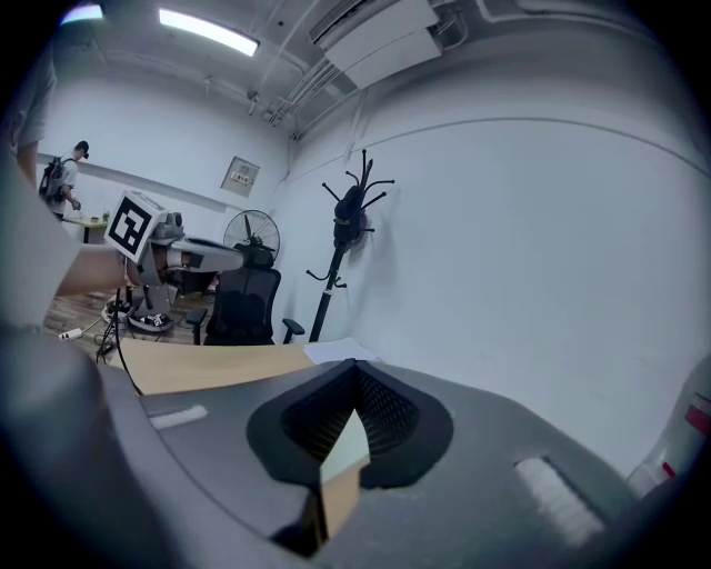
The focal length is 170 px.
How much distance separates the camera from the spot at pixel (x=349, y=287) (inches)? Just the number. 40.4
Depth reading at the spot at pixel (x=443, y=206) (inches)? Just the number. 27.5
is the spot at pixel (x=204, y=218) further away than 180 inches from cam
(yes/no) No.
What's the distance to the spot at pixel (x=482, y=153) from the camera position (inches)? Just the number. 22.7
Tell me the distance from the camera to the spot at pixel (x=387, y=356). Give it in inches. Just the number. 30.1
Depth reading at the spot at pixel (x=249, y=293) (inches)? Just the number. 45.1
